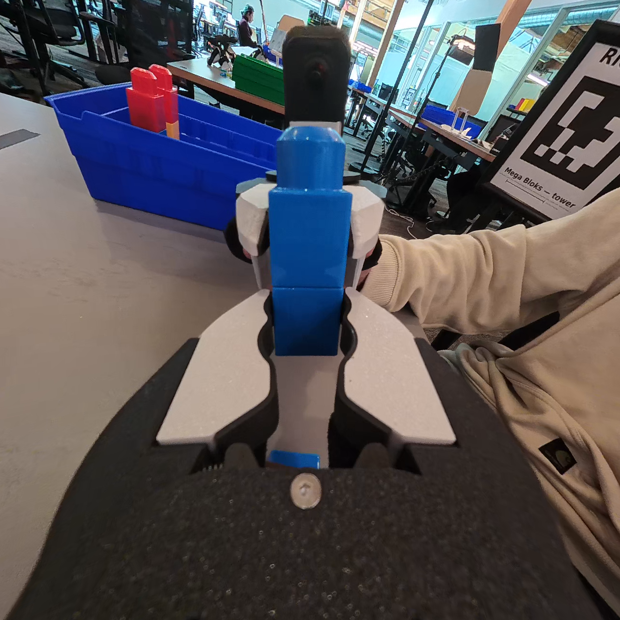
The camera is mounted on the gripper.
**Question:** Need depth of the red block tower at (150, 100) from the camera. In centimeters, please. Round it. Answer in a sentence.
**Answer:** The z-distance from the camera to the red block tower at (150, 100) is 31cm.

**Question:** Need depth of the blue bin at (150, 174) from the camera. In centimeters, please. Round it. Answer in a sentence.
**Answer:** The z-distance from the camera to the blue bin at (150, 174) is 31cm.

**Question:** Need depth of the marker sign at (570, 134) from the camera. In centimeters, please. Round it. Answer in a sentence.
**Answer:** The z-distance from the camera to the marker sign at (570, 134) is 54cm.

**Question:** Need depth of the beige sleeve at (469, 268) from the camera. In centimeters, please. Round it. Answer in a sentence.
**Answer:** The z-distance from the camera to the beige sleeve at (469, 268) is 38cm.

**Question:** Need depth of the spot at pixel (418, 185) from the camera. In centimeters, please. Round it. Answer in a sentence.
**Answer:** The z-distance from the camera to the spot at pixel (418, 185) is 287cm.

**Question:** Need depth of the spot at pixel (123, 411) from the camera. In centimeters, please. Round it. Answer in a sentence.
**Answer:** The z-distance from the camera to the spot at pixel (123, 411) is 7cm.

